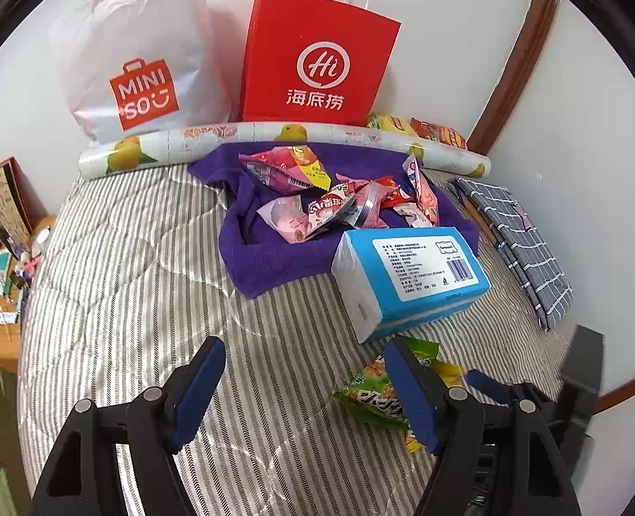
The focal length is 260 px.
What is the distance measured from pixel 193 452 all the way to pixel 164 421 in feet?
0.43

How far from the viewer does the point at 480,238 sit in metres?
0.41

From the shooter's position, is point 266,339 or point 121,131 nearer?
point 266,339

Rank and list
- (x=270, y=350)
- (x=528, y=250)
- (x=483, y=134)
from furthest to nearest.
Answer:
(x=483, y=134), (x=528, y=250), (x=270, y=350)

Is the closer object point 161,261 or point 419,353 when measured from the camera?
point 419,353

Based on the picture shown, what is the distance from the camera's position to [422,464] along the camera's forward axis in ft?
0.54

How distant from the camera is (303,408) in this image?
18.2cm

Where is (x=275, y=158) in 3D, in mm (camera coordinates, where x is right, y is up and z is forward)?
(-46, 114, 281)

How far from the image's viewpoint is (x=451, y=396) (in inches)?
2.69

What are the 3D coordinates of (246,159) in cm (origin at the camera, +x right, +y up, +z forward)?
(-7.7, 11.0, 27.1)

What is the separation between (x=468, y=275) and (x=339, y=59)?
36.0 centimetres

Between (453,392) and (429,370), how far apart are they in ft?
0.05

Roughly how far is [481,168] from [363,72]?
400mm

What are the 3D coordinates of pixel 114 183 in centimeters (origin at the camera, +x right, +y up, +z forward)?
(-29.0, 11.2, 28.5)

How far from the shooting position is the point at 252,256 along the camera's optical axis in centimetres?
22.1

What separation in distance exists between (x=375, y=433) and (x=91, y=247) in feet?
1.15

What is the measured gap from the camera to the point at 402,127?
0.52 meters

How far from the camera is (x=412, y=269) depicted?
0.22 meters

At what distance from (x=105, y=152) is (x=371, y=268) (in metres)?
0.38

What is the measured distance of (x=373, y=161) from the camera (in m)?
0.42

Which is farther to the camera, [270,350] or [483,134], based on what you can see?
[483,134]

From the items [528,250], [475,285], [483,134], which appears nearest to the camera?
[475,285]

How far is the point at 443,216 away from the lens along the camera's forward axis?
1.216ft
